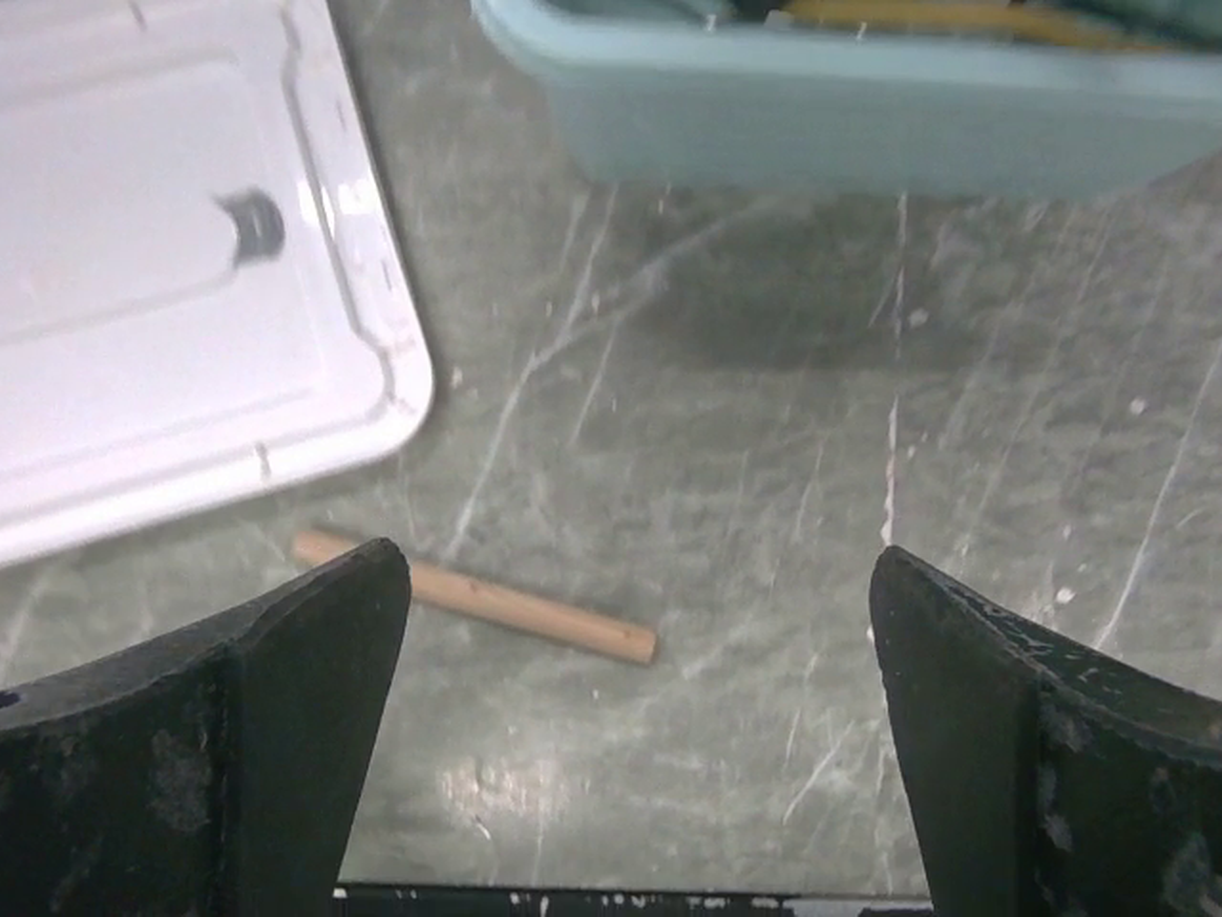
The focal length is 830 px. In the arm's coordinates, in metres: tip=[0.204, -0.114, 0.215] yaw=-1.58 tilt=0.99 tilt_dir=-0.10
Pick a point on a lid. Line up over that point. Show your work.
Lid: at (146, 354)
Spot straight below the gripper: (593, 551)
Error right in the picture ≈ -0.184 m
Error up in the picture ≈ 0.079 m
Picture right, in the arm's axes = (cos(yaw), sin(yaw)) = (cos(-1.58), sin(-1.58)) = (-0.009, -1.000)
Picture up, in the arm's axes = (-sin(yaw), cos(yaw)) = (1.000, -0.009)
Move = error right × picture right + error up × picture up = -0.184 × (-0.009, -1.000) + 0.079 × (1.000, -0.009) = (0.081, 0.183) m
Goal = tip + move = (0.204, -0.114) + (0.081, 0.183) = (0.285, 0.069) m
Distance to move = √(0.081² + 0.183²) = 0.200 m
Lined up already (within 0.02 m)? 0.200 ≥ 0.02, so no
